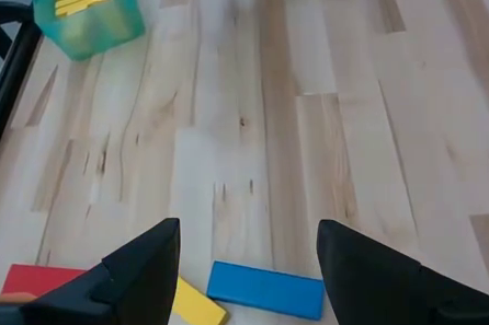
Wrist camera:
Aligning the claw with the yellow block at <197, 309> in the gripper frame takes 0.028 meters left and 0.143 meters down.
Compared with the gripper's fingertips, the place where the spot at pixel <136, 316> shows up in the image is lower.
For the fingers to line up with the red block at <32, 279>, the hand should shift 0.181 meters left.
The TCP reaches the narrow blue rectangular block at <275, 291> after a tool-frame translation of 0.034 meters right, 0.127 meters down and 0.134 meters forward.
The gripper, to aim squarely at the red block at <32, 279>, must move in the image down.
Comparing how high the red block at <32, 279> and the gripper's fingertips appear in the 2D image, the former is lower.
